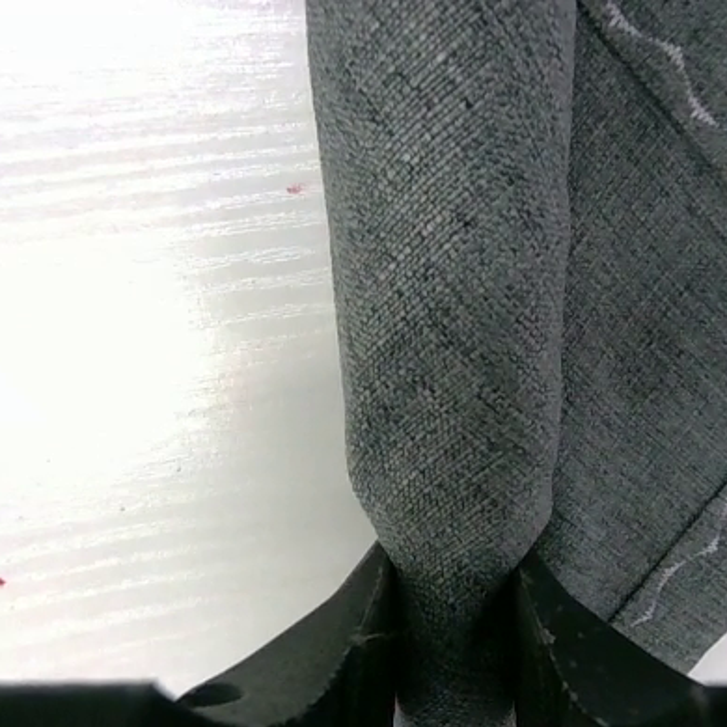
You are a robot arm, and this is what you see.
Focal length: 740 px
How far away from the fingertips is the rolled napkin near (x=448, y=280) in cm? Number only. 6
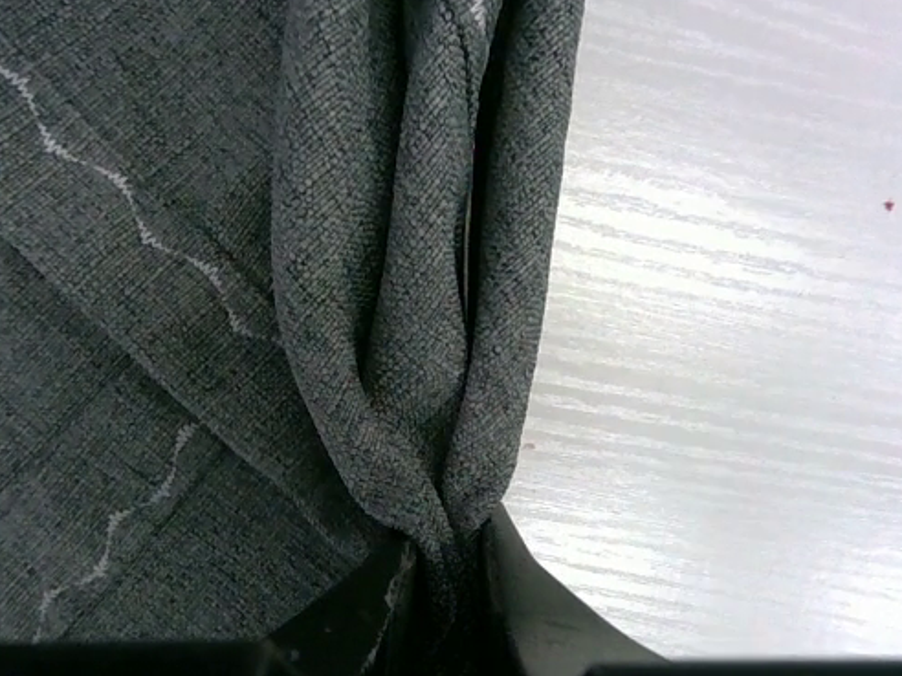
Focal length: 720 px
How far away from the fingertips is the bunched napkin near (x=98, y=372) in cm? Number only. 8
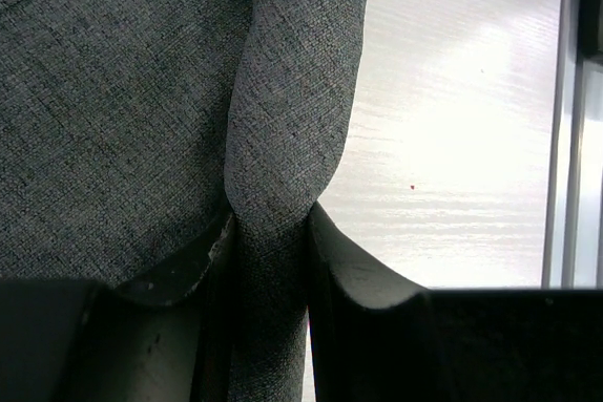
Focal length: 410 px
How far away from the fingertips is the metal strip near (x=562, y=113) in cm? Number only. 18
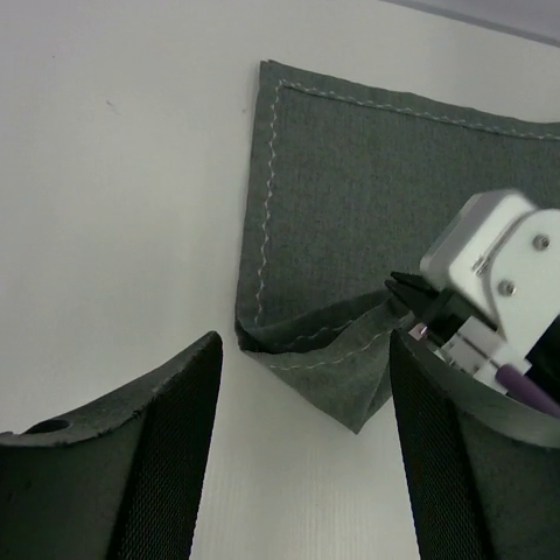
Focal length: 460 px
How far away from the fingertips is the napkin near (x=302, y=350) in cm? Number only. 25
